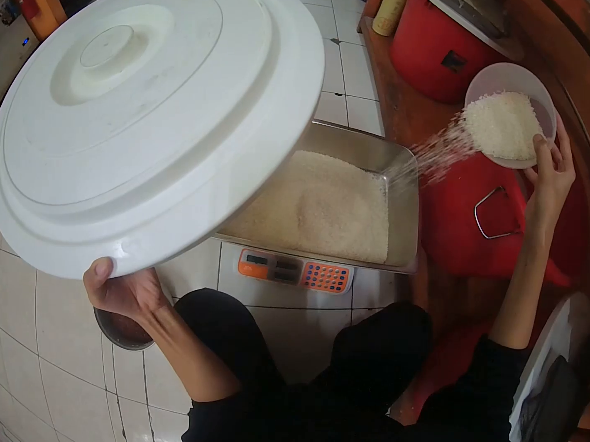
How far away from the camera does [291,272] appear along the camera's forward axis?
2.204ft

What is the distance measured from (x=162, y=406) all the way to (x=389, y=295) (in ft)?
2.682

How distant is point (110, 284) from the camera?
0.185 m

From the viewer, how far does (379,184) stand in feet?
2.329

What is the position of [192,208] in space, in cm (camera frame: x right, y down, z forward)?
(-8.1, -0.9, 19.1)

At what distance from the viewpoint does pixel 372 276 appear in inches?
30.39

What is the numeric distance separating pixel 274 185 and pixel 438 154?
38.0 centimetres

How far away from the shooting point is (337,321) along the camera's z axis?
717 millimetres

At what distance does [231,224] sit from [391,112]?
2.272 ft

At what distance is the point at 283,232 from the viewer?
1.819 feet

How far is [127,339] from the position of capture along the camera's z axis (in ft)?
1.763

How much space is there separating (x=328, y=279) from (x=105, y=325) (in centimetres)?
65.6

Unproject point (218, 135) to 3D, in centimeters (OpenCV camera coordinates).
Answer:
(-6.1, -6.9, 19.2)

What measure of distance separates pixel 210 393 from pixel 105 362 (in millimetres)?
625

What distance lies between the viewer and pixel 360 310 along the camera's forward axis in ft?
2.399

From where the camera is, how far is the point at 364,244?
2.048 ft

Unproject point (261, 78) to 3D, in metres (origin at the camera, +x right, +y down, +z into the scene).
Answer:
(-0.030, -0.133, 0.210)
